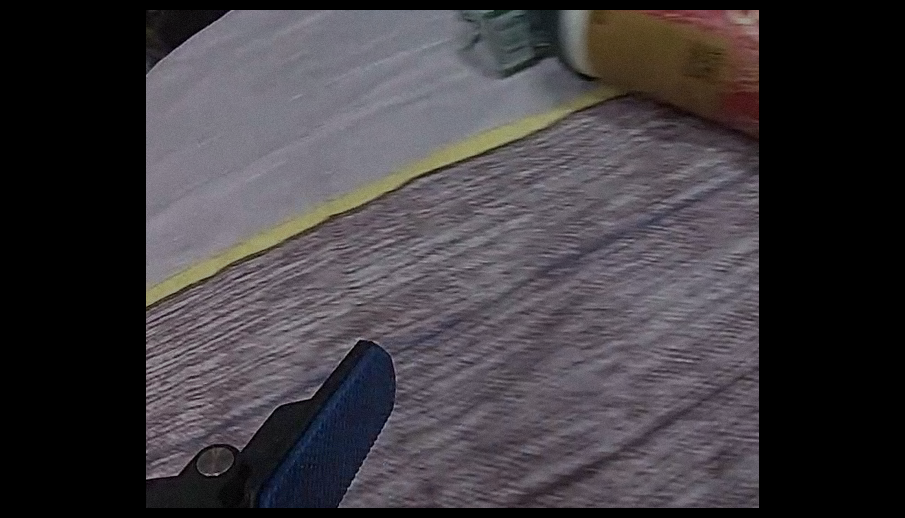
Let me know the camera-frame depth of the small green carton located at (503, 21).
About 28.5 cm

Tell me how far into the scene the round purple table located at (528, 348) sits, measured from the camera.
About 20.1 cm

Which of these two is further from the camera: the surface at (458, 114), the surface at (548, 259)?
The surface at (458, 114)

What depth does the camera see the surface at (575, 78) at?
About 29.6 cm

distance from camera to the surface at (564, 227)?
About 23.2 cm

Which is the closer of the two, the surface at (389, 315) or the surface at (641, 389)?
The surface at (641, 389)

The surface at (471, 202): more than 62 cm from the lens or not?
No

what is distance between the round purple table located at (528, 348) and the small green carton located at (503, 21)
About 18.0 cm

